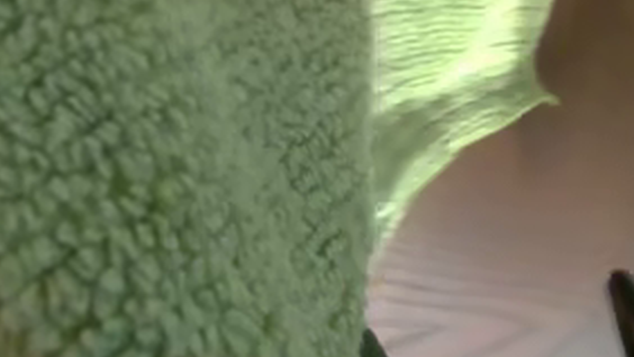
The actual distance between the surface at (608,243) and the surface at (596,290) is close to 4.7 cm.
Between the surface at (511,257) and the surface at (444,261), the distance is 6.1 cm.
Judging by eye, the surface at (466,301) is 39.9 cm from the camera.
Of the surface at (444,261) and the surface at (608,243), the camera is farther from the surface at (608,243).
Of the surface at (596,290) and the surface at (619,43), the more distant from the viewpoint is the surface at (596,290).
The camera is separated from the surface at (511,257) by 40.4 cm.
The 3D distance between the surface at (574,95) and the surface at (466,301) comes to 12.4 cm.
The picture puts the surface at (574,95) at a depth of 35.5 cm.
